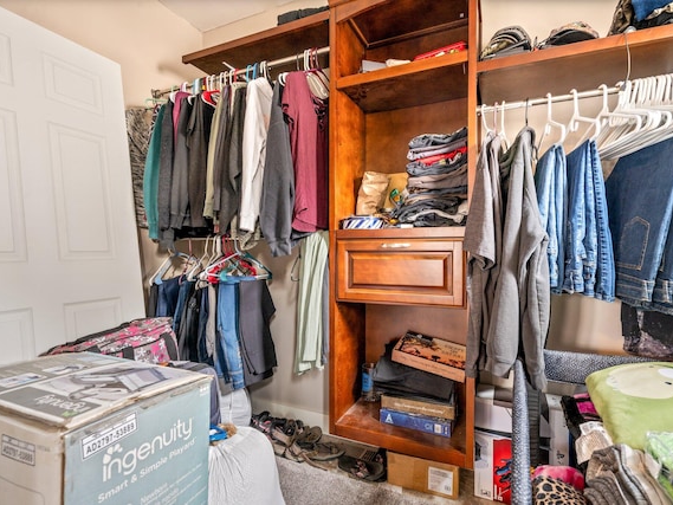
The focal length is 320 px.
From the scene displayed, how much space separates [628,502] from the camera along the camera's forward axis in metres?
0.46

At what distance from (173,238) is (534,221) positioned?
5.03ft

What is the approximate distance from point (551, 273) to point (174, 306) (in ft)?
5.59

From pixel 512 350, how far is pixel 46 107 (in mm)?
1818

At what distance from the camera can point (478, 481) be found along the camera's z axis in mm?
1321

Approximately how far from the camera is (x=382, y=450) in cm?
160

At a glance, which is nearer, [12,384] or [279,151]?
[12,384]

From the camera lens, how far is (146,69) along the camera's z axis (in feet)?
6.13

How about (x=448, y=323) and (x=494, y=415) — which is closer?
(x=494, y=415)

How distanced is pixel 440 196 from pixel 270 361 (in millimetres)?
1168

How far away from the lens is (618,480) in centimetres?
50

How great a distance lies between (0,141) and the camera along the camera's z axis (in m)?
1.08

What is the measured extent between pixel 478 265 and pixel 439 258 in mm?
161

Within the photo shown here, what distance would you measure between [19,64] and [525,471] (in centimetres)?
203

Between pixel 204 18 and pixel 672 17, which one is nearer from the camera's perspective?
pixel 672 17

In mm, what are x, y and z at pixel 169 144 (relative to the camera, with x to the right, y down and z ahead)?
(-804, -521, 1581)

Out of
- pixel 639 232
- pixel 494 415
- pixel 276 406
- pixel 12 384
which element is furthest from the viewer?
pixel 276 406

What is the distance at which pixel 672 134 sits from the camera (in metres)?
0.89

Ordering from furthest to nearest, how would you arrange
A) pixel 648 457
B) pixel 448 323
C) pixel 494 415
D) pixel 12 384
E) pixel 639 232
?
pixel 448 323 → pixel 494 415 → pixel 639 232 → pixel 12 384 → pixel 648 457

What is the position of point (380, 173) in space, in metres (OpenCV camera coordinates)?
(0.22, -0.40, 1.61)

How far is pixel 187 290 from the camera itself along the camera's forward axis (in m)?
1.66

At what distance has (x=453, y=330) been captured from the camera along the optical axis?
1541 millimetres

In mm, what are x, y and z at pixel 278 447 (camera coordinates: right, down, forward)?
(-302, 1030, 1699)
